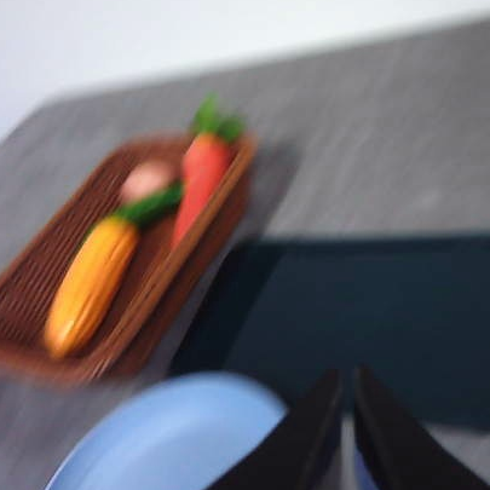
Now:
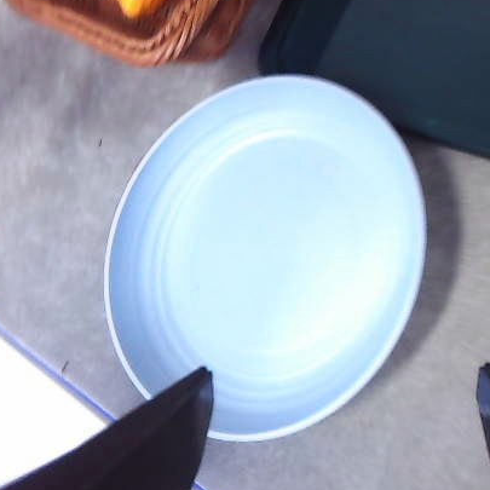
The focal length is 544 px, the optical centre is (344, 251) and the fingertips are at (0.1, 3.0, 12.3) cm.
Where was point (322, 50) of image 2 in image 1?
[227, 351]
